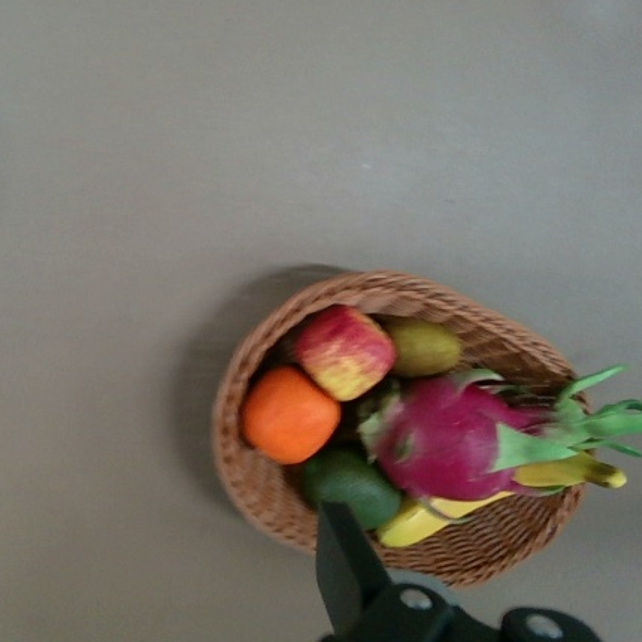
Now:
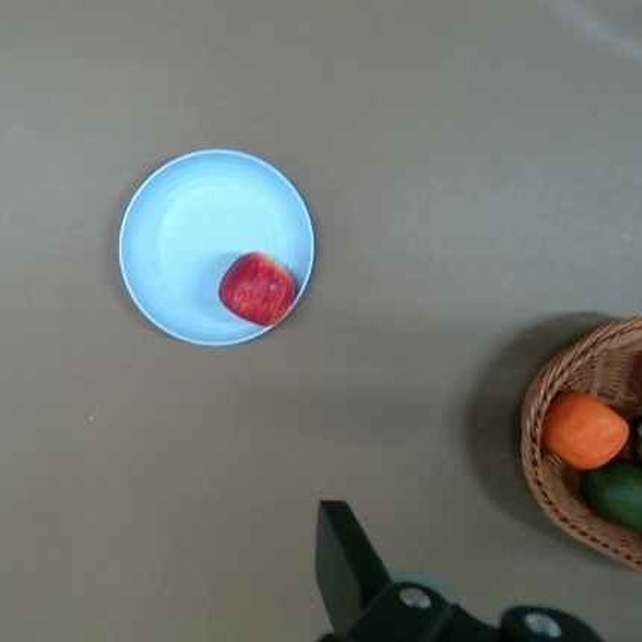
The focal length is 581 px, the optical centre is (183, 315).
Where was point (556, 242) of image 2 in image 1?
[281, 171]
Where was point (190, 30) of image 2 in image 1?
out of view
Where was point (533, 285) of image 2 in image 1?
[253, 227]
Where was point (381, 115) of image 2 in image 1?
out of view
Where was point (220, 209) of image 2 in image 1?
out of view
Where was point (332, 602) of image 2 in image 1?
on the gripper
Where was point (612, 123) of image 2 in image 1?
[354, 14]
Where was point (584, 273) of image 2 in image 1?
[316, 214]
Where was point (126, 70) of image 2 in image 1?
out of view
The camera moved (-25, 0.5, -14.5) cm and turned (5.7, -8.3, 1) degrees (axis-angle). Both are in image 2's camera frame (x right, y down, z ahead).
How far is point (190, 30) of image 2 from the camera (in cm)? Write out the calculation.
Match in image 1: out of view, so can't triangulate
Estimated depth ≈ 59.2 cm
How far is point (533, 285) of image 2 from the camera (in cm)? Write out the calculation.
Match in image 1: (253, 227)
Lens distortion: small
With the camera's turn undone = (253, 227) rotated by (-5.7, 8.3, -1) degrees = (338, 282)
Parallax in x = 338 - 533 = -195 px
Pixels from centre = 338 - 183 = 155 px
Depth = (focal length · move right - pixels from centre · move ahead) / parallax = (581 · (-25) - 155 · (-14.5)) / (-195) = (-14525 - (-2247.5)) / (-195) = -12277.5 / (-195) = 63.0 cm
